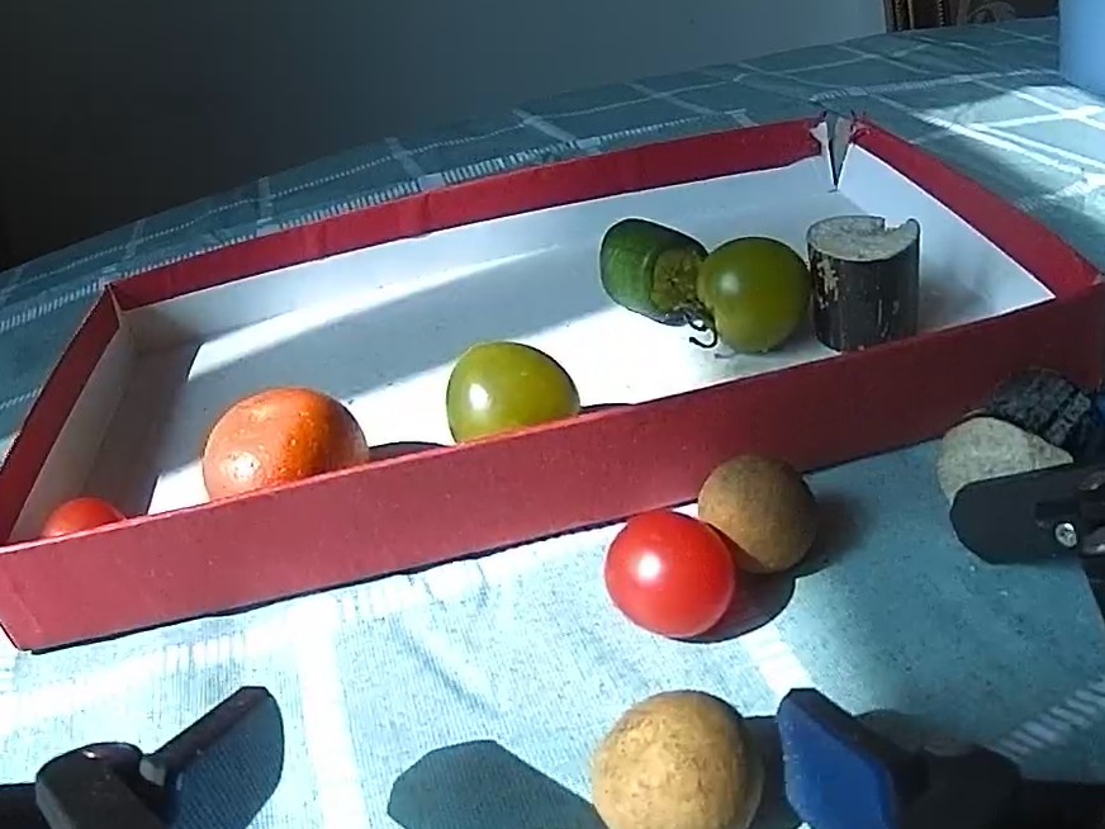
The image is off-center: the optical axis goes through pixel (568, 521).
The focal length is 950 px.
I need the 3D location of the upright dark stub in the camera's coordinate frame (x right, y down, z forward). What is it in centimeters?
(9.7, -5.6, 26.0)
